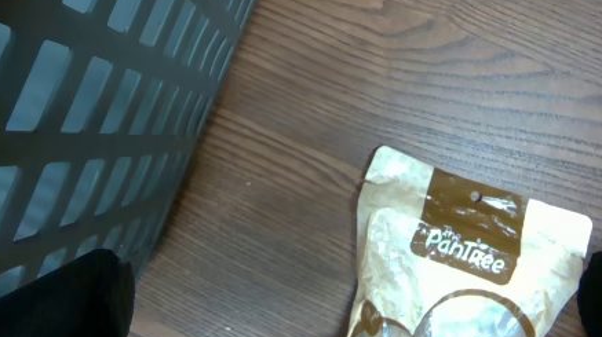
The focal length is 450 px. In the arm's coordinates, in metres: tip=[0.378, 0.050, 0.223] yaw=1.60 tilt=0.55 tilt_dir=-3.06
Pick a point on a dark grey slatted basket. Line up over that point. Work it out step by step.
Dark grey slatted basket: pixel (50, 50)
Where the gripper would land: (350, 197)
Offset right in the picture ~ -0.079 m
Offset up in the picture ~ 0.054 m
Picture right, in the arm's axes = (cos(yaw), sin(yaw)) = (cos(1.60), sin(1.60)) = (-0.029, 1.000)
Picture up, in the arm's axes = (-sin(yaw), cos(yaw)) = (-1.000, -0.029)
Move = offset right * picture right + offset up * picture up = -0.079 * (-0.029, 1.000) + 0.054 * (-1.000, -0.029) = (-0.052, -0.081) m
New position = tip + move = (0.378, 0.050) + (-0.052, -0.081) = (0.326, -0.031) m
Distance to move = sqrt((-0.052)**2 + (-0.081)**2) = 0.096 m
Lined up before the move (within 0.02 m)? 0.096 >= 0.02, so no
